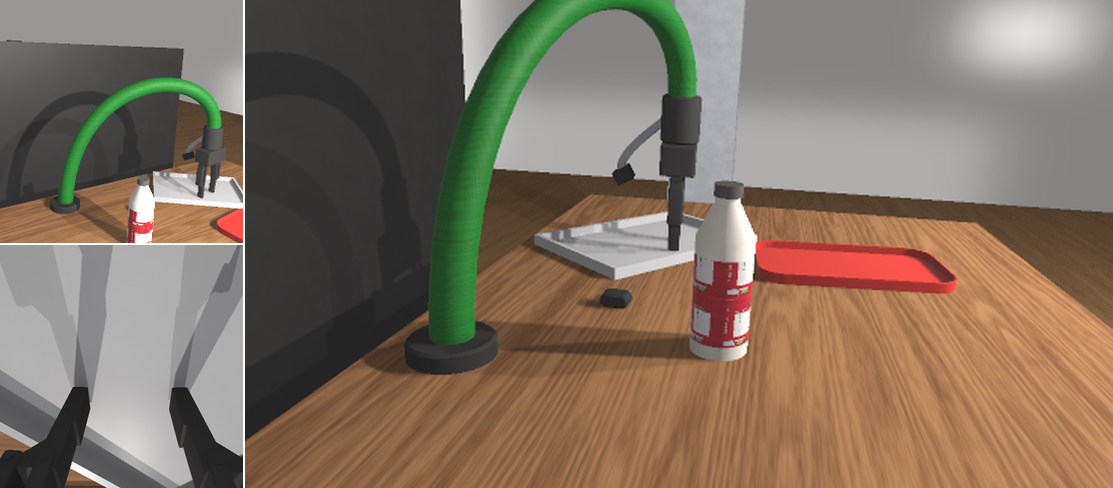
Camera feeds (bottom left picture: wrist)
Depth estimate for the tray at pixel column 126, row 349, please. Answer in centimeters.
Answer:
About 11.2 cm.
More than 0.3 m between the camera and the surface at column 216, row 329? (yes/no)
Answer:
No
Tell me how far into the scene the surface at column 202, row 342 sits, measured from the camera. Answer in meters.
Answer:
I'd estimate 0.110 m.
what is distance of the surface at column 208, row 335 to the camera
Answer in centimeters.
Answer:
The depth is 10.8 cm.
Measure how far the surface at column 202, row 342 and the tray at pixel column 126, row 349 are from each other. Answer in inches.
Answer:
About 1.8 in, straight-line.
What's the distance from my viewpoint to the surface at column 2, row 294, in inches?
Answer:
It's roughly 3.8 in from the lens.
